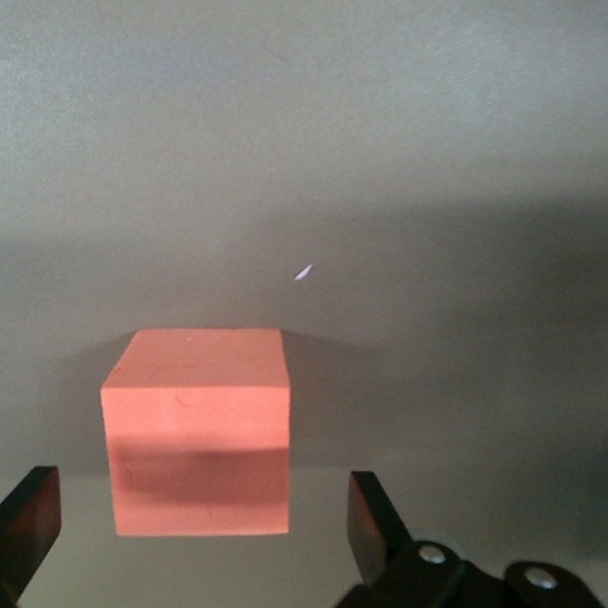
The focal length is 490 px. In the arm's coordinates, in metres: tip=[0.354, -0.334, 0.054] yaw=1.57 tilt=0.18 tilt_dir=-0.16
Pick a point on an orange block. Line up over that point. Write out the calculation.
Orange block: at (196, 399)
Going straight down, the gripper lands at: (205, 493)
Offset right in the image: about -0.001 m
Offset up in the image: about 0.034 m
Image right, in the arm's axes = (cos(yaw), sin(yaw)) = (cos(1.57), sin(1.57)) = (0.001, 1.000)
Image up, in the arm's axes = (-sin(yaw), cos(yaw)) = (-1.000, 0.001)
Move = offset right * image right + offset up * image up = -0.001 * (0.001, 1.000) + 0.034 * (-1.000, 0.001) = (-0.034, -0.001) m
Goal = tip + move = (0.354, -0.334) + (-0.034, -0.001) = (0.320, -0.335) m
Length of the move = sqrt((-0.034)^2 + (-0.001)^2) = 0.034 m
Lined up before moving (within 0.02 m)? 0.034 >= 0.02, so no
